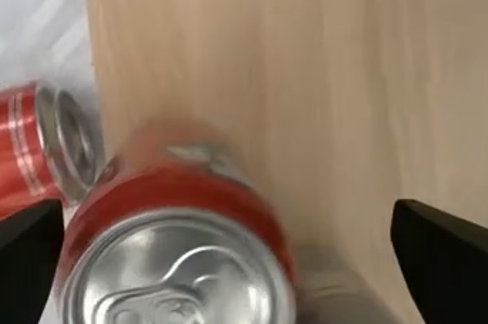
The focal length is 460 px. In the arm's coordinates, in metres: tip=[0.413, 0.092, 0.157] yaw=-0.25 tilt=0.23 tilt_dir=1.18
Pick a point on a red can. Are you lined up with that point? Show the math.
Red can: at (177, 262)
Spot straight below the gripper: (223, 218)
Offset right in the image ≈ -0.011 m
Offset up in the image ≈ -0.009 m
Image right, in the arm's axes = (cos(yaw), sin(yaw)) = (cos(-0.25), sin(-0.25)) = (0.969, -0.247)
Image up, in the arm's axes = (-sin(yaw), cos(yaw)) = (0.247, 0.969)
Move = offset right · image right + offset up · image up = -0.011 · (0.969, -0.247) + (-0.009) · (0.247, 0.969) = (-0.013, -0.006) m
Goal = tip + move = (0.413, 0.092) + (-0.013, -0.006) = (0.400, 0.086) m
Length of the move = √((-0.013)² + (-0.006)²) = 0.014 m
Lined up (within 0.02 m)? 0.014 < 0.02, so yes
